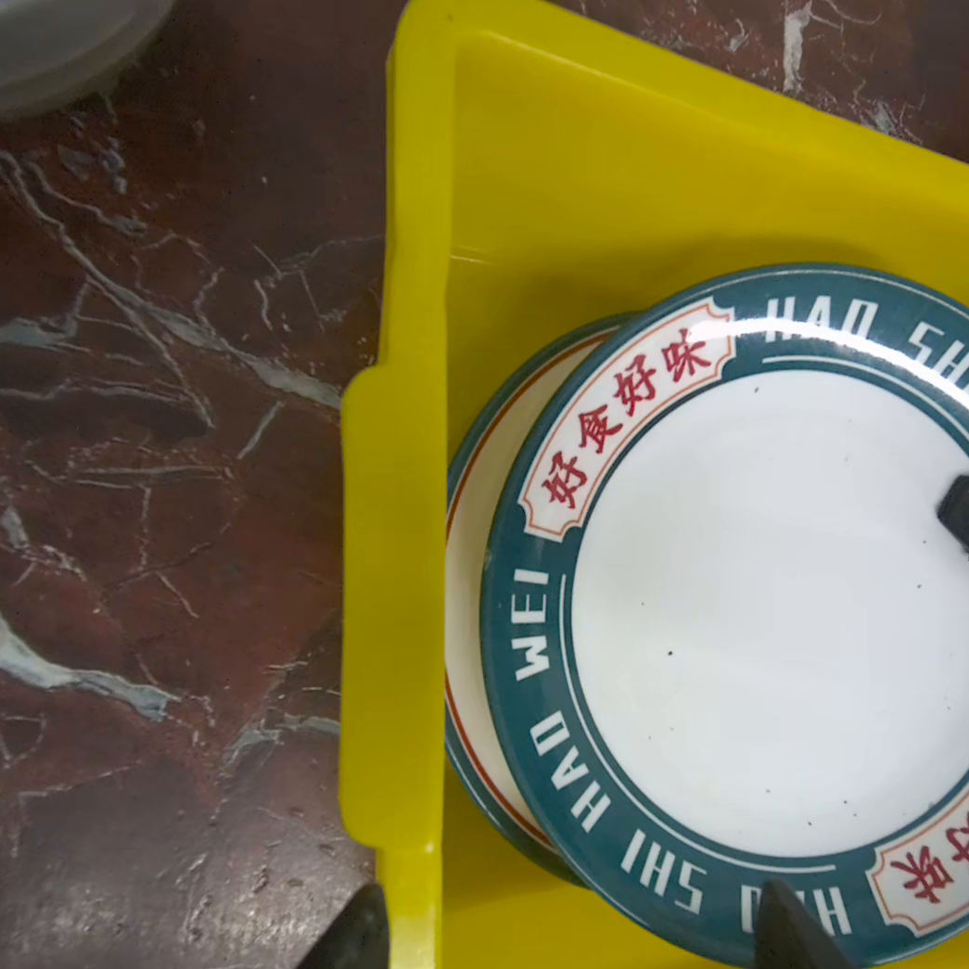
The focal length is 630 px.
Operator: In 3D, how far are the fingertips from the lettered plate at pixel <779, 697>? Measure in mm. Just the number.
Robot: 116
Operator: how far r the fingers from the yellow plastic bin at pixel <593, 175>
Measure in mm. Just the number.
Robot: 168
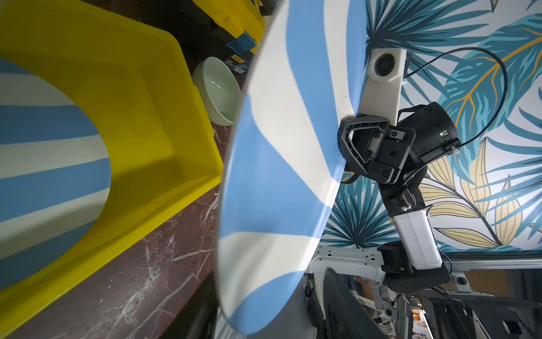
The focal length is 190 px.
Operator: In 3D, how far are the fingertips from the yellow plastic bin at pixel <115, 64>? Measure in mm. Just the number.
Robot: 391
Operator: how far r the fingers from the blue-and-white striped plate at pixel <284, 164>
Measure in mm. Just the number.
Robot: 54
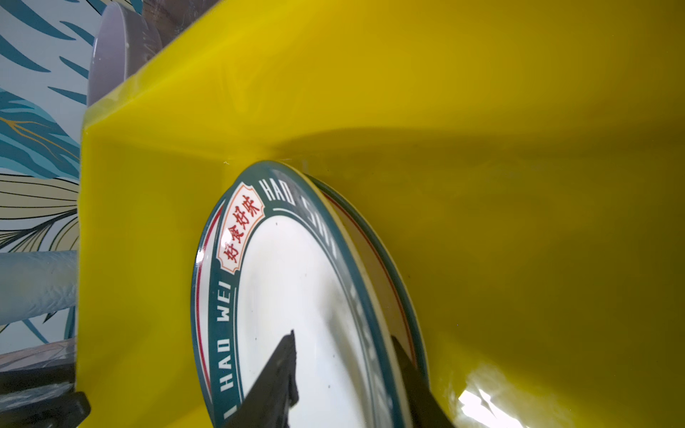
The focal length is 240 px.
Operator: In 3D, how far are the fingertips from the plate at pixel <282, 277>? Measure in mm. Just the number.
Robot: 66
